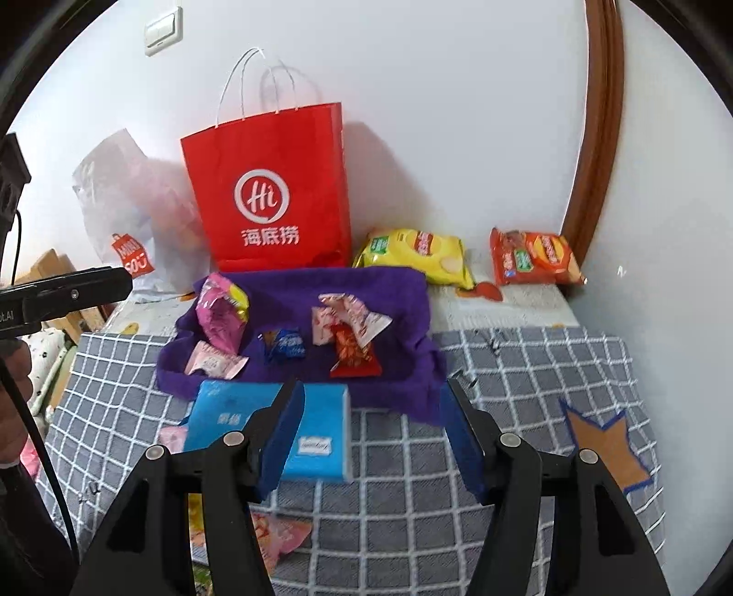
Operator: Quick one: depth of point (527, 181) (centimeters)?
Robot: Depth: 43.8 cm.
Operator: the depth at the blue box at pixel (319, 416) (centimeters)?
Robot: Maybe 22.5 cm.
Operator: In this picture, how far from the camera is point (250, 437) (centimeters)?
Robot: Depth: 7.3 cm.
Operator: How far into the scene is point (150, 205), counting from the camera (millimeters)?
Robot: 316 mm.
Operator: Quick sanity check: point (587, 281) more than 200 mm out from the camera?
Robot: yes
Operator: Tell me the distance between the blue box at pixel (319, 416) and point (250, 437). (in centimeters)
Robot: About 16.0 cm, straight-line.
